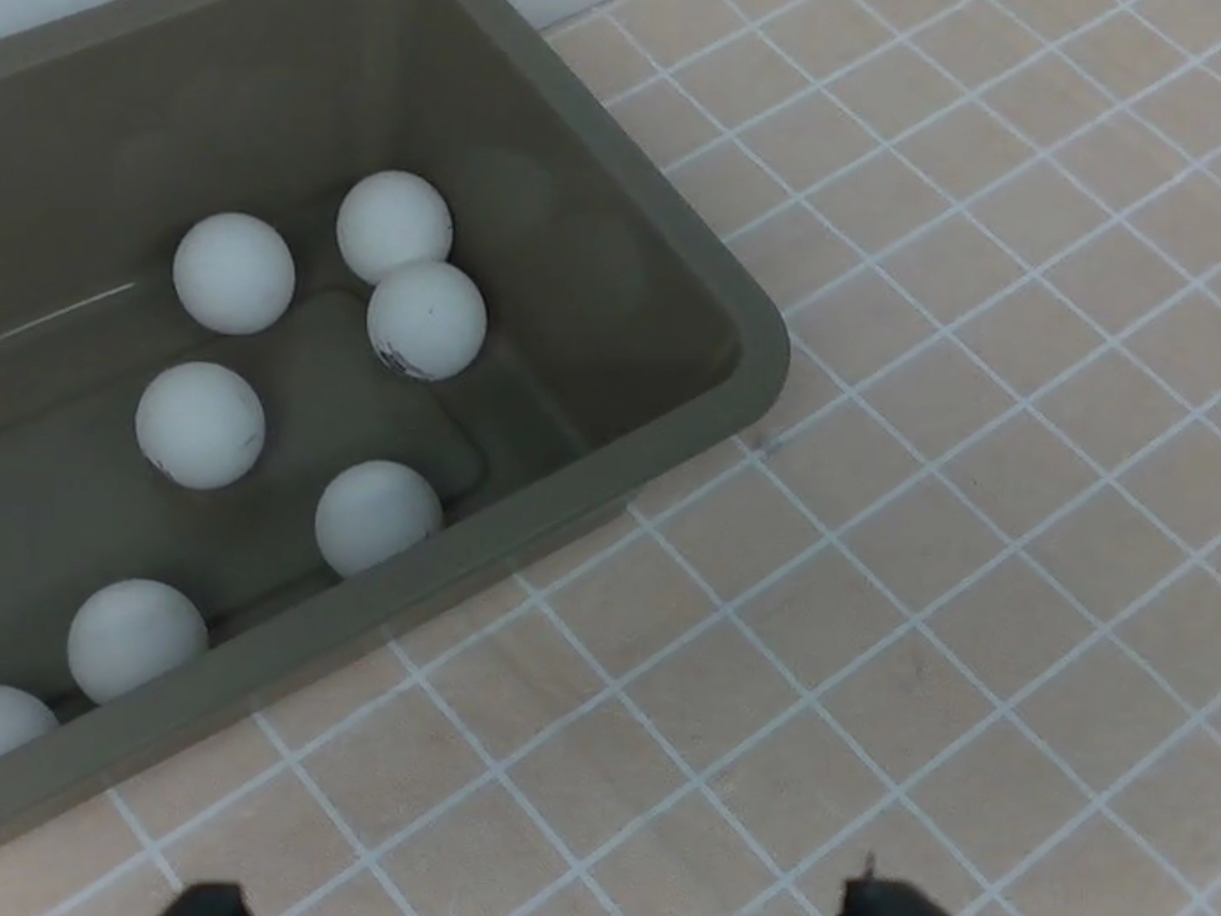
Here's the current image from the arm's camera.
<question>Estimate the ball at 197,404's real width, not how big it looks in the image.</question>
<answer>About 39 mm.</answer>
